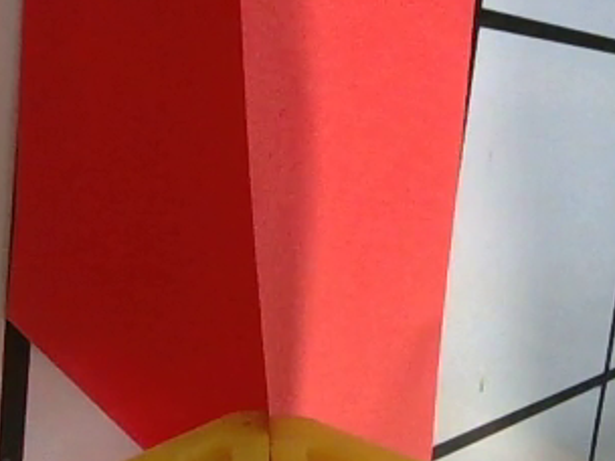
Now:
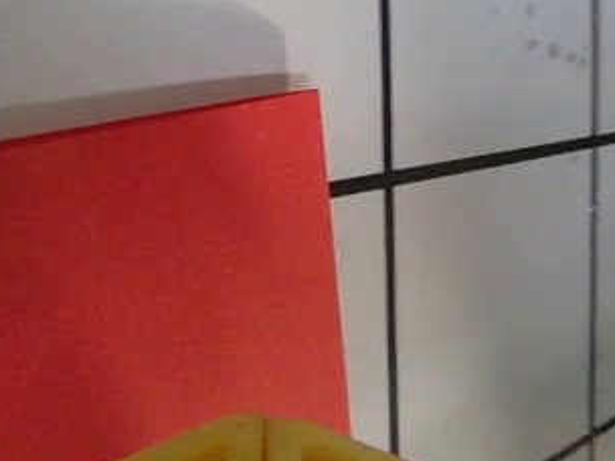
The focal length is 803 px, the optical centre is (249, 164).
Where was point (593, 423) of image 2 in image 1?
[609, 364]
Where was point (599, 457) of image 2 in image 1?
[607, 403]
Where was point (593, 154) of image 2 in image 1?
out of view
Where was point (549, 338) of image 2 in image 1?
[586, 259]
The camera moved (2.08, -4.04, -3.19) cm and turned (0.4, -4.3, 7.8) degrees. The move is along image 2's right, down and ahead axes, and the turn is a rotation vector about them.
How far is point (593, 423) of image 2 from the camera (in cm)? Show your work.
Match in image 1: (609, 364)
Lens distortion: small
Corrected for the turn = (609, 364) rotated by (-0.4, 4.3, -7.8) degrees = (710, 321)
Parallax in x = 710 - 593 = 117 px
Pixels from centre = 710 - 249 = 461 px
Depth = (focal length * move right - pixels from centre * move ahead) / parallax = (803 * 2.08 - 461 * (-3.19)) / 117 = (1670.24 - (-1470.59)) / 117 = 3140.83 / 117 = 26.8 cm
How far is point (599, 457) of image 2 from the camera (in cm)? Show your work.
Match in image 1: (607, 403)
Lens distortion: small
Corrected for the turn = (607, 403) rotated by (-0.4, 4.3, -7.8) degrees = (714, 361)
Parallax in x = 714 - 599 = 115 px
Pixels from centre = 714 - 249 = 465 px
Depth = (focal length * move right - pixels from centre * move ahead) / parallax = (803 * 2.08 - 465 * (-3.19)) / 115 = (1670.24 - (-1483.35)) / 115 = 3153.59 / 115 = 27.4 cm
